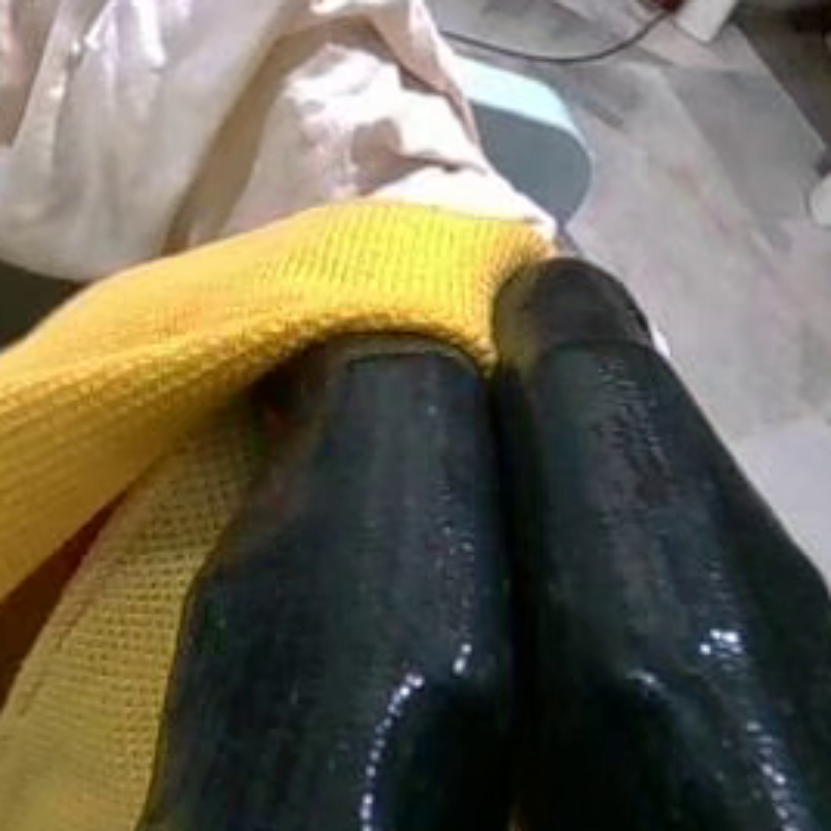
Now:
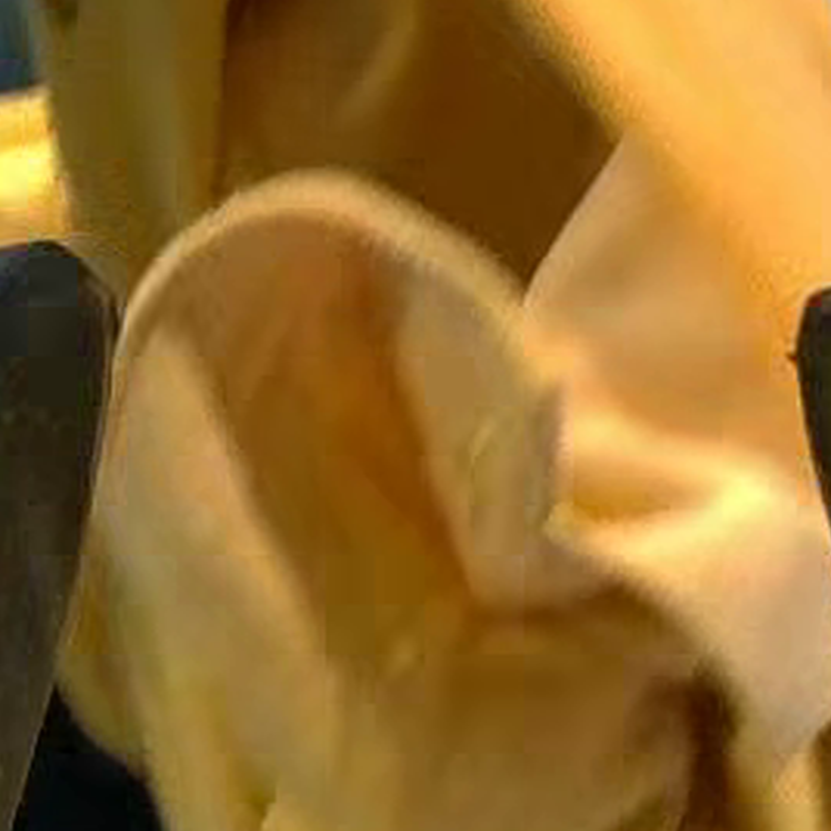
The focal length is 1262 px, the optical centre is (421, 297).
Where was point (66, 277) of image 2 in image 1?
on the gripper
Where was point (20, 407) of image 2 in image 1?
on the gripper
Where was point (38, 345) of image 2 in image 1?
on the gripper
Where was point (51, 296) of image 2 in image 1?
on the gripper
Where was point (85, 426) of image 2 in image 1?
on the gripper
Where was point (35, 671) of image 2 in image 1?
on the gripper
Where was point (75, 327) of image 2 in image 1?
on the gripper
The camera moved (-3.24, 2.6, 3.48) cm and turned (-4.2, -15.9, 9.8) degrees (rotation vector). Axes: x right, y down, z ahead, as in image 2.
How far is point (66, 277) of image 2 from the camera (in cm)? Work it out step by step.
Same point in image 1: it moves with the camera, so can't triangulate
Estimated depth ≈ 9.4 cm
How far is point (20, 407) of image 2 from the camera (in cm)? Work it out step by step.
Same point in image 1: it moves with the camera, so can't triangulate
Estimated depth ≈ 7.8 cm
